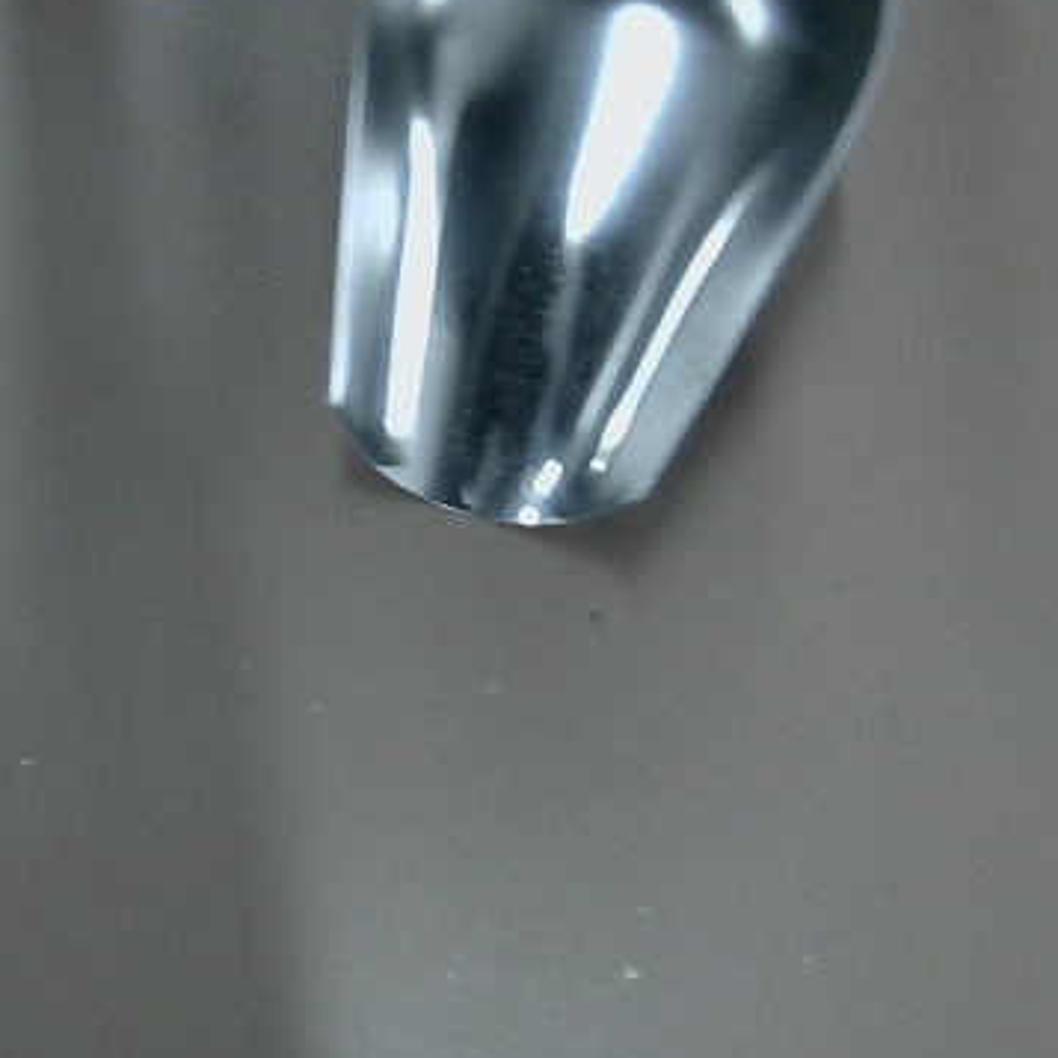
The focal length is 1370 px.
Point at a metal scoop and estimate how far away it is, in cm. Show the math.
Position in the image: (609, 105)
Endpoints: (346, 197), (807, 224)
Apparent span = √((807 - 346)² + (224 - 197)²) = 462 px
Real span ≈ 9.1 cm
Depth = focal length · real span / apparent span = 1370 · 9.1 / 462 = 27.0 cm
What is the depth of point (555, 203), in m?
0.276
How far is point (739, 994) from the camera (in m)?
0.305
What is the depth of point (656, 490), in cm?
30.2
